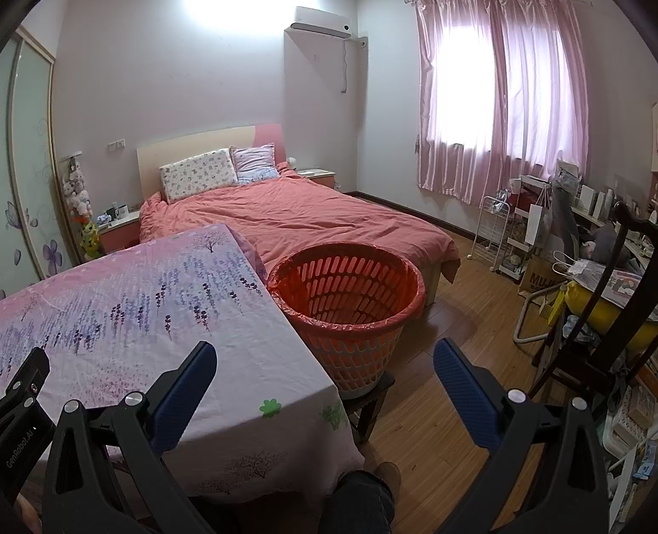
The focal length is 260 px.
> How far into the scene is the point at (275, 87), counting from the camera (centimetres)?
The z-distance from the camera to the point at (275, 87) is 219.7 centimetres.
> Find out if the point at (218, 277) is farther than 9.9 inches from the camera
Yes
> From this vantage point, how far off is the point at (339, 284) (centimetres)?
From the viewpoint of this photo, the point at (339, 284) is 59.7 centimetres away.
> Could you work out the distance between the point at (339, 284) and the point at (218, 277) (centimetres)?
The estimated distance from the point at (218, 277) to the point at (339, 284) is 27.4 centimetres.
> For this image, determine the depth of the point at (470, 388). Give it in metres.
The range from the camera to the point at (470, 388) is 0.074 metres.
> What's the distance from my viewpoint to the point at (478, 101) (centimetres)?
The point at (478, 101) has a depth from the camera of 165.9 centimetres.
